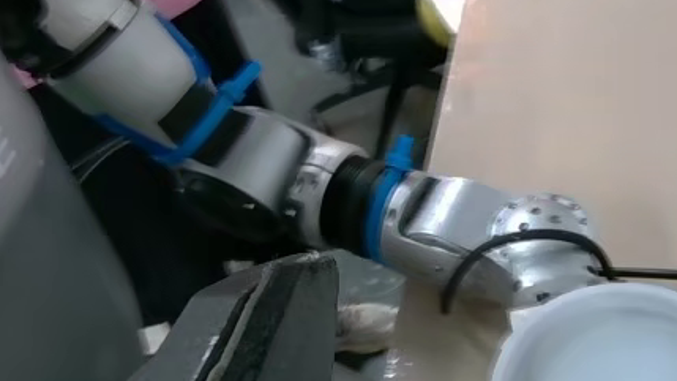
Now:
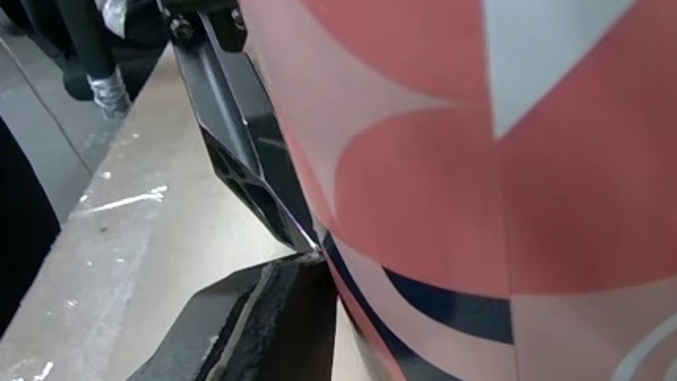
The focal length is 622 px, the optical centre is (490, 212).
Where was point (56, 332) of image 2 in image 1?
out of view
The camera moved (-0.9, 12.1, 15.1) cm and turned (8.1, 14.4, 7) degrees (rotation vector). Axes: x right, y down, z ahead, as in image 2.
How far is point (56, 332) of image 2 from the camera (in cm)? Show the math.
Match in image 1: out of view, so can't triangulate
Depth ≈ 13.7 cm
